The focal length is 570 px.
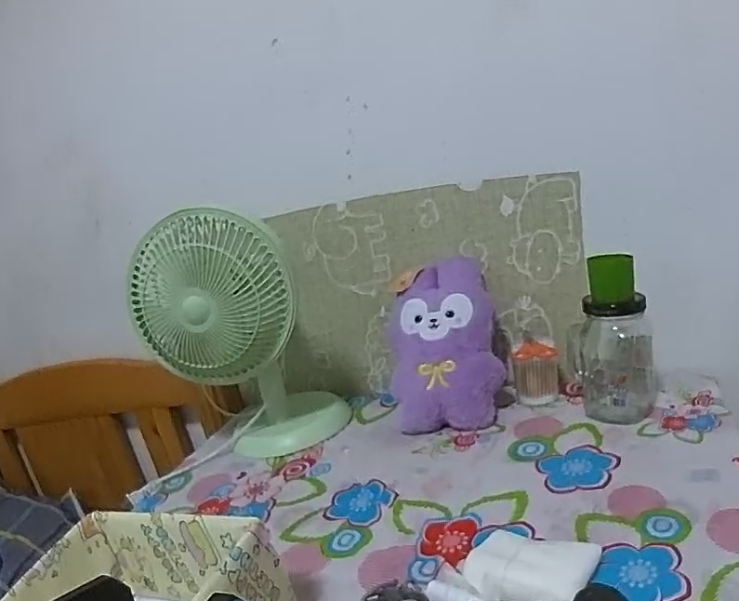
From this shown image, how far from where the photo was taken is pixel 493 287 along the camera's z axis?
0.757 metres

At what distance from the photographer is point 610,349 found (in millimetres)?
580

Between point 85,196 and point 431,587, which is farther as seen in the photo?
point 85,196

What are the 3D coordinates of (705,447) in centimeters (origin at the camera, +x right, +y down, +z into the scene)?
(34.0, 14.0, 49.8)

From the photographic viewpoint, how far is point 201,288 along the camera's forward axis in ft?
2.069

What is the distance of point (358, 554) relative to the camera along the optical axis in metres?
0.466

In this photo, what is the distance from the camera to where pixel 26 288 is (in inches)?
42.15

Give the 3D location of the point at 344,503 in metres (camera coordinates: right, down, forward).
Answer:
(-0.029, 0.203, 0.557)

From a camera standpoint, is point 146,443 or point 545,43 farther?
point 146,443

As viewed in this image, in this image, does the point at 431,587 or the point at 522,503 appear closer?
the point at 431,587

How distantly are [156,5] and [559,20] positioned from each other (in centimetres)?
62.7

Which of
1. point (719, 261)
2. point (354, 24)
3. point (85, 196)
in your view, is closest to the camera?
point (719, 261)

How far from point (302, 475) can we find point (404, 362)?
0.184 meters

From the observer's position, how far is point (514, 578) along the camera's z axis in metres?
0.351

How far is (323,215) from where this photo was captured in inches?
32.14

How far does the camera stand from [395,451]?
2.124 feet

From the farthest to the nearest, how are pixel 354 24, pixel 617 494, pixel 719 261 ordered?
pixel 354 24
pixel 719 261
pixel 617 494

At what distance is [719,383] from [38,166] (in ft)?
4.070

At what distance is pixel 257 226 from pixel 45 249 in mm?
662

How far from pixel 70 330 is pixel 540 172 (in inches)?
35.73

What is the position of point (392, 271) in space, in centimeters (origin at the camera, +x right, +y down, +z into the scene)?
(3.1, -4.1, 80.1)

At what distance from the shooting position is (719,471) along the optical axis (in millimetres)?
449

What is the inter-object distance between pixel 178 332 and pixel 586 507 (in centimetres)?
48.2
